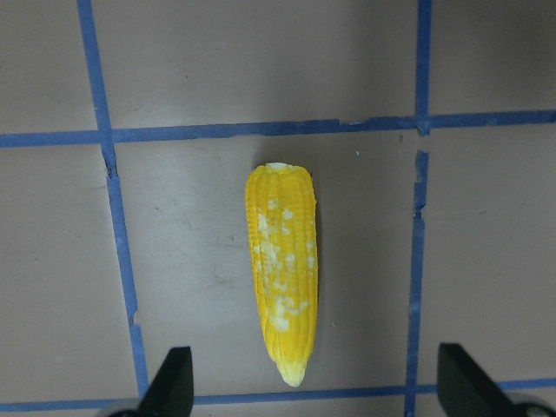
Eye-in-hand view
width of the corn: 1.8 inches
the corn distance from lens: 10.5 inches
